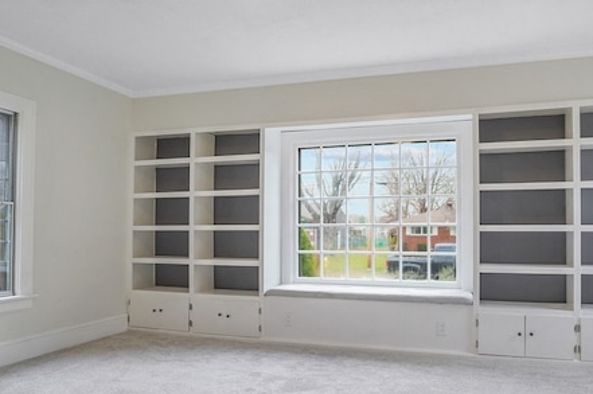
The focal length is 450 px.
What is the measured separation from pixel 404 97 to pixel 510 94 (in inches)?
36.1

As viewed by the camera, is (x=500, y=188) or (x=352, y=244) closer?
(x=500, y=188)

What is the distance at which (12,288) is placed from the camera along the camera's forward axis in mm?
3943

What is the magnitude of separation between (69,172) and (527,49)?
4182mm

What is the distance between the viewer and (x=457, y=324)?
375 centimetres

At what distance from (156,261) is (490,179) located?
3.43 m

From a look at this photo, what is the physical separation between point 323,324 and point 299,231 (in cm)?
113

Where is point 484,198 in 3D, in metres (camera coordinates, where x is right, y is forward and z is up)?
(1.76, 4.11, -0.01)

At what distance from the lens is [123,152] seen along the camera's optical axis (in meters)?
5.08

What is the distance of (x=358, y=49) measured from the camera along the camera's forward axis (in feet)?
12.6

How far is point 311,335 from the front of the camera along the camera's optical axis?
167 inches

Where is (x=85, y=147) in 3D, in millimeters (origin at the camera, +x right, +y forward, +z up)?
(-2011, 4613, 464)

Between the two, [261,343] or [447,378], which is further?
[261,343]

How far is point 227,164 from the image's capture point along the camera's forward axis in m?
5.10

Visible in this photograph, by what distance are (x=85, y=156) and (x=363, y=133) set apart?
2.72 metres

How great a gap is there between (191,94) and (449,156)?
276 cm

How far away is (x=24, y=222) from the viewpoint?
13.1 ft

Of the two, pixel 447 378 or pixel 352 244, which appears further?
pixel 352 244

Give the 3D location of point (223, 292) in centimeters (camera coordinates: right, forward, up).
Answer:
(-76, 482, -101)

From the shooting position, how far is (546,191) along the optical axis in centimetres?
391

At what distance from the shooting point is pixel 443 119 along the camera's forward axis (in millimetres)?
4154
